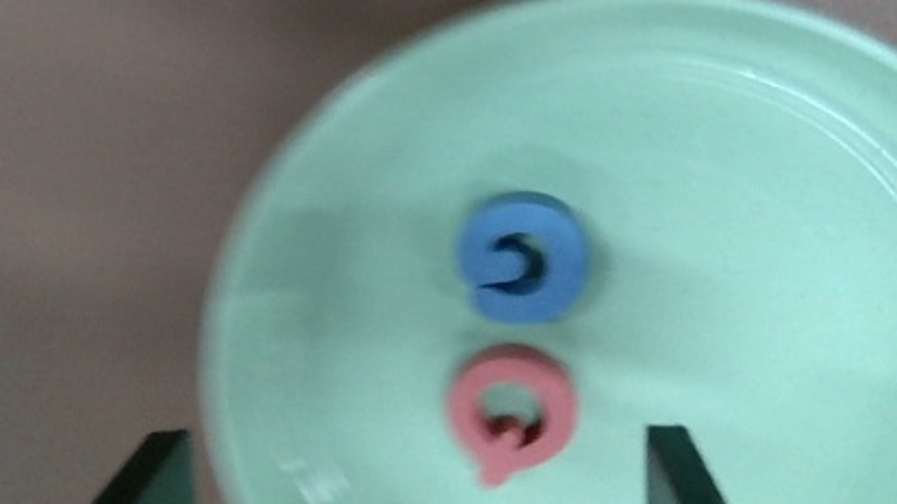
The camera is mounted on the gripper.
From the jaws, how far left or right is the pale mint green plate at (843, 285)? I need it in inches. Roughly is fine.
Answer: Best guess: 4in right.
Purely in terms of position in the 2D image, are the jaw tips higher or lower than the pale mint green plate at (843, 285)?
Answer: The jaw tips are lower in the 2D image.
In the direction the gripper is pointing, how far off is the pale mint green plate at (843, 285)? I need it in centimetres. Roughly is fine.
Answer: About 3cm, forward only.
